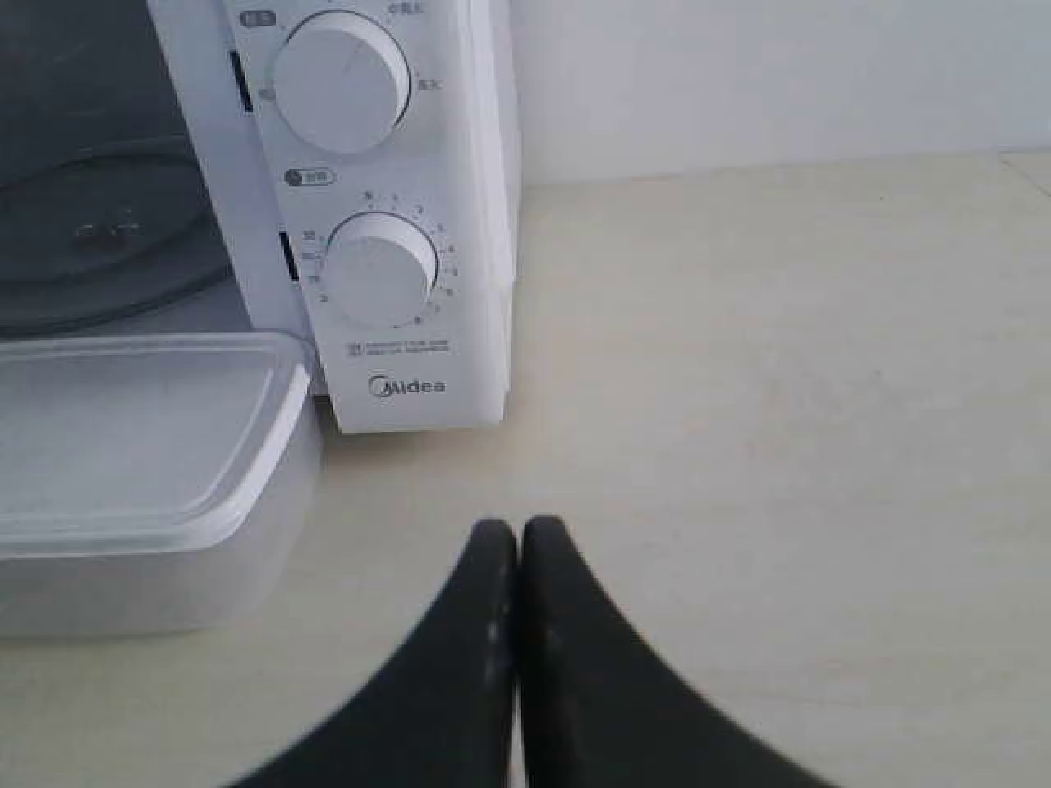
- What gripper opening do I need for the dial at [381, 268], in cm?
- 4.4 cm
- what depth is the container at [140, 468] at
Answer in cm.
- 31.2 cm
